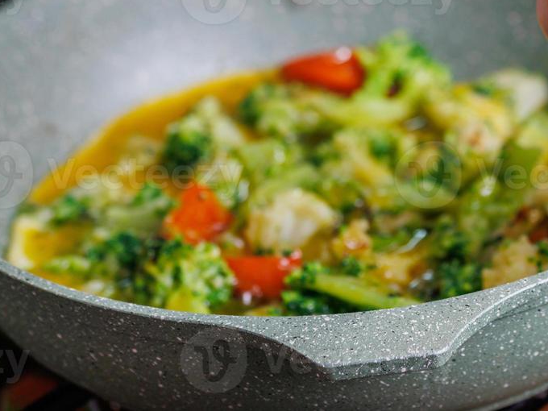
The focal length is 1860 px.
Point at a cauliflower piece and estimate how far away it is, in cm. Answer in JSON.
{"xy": [289, 221], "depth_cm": 58.4}
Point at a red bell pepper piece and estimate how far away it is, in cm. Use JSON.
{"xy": [327, 72], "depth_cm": 68.0}
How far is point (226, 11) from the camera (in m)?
0.699
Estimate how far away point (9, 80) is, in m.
0.647
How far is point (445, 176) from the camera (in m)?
0.616
